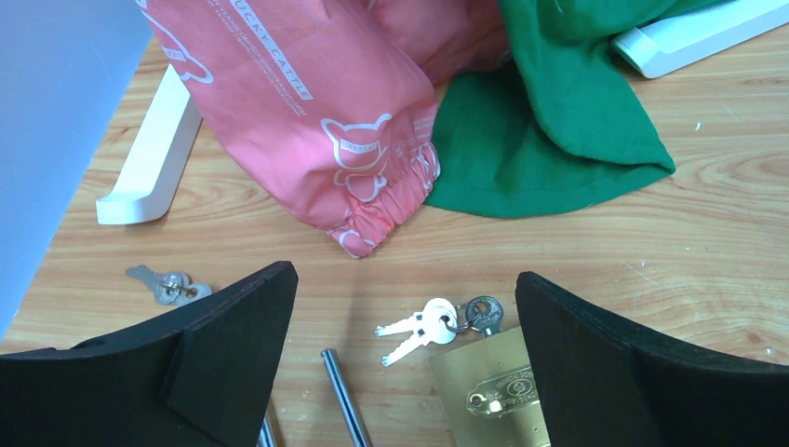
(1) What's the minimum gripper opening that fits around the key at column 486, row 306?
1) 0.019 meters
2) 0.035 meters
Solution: 1) 0.019 meters
